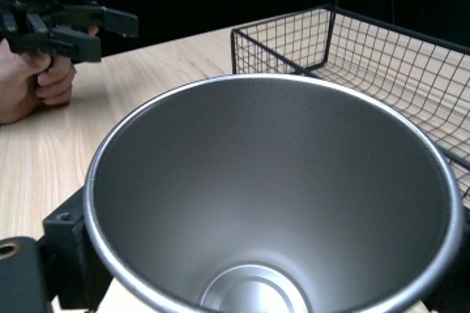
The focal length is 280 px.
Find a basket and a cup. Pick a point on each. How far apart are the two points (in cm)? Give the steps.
Basket: at (402, 85), depth ≈ 34.3 cm
Cup: at (273, 214), depth ≈ 11.2 cm
Difference across the image ≈ 22.7 cm
Depth difference = 34.3 - 11.2 = 23.1 cm
Straight-line distance = sqrt(difference across the image^2 + depth difference^2) = sqrt(22.7^2 + 23.1^2) = 32.4 cm
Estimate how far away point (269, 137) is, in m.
0.10
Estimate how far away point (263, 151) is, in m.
0.10
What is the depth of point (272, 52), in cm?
25.1
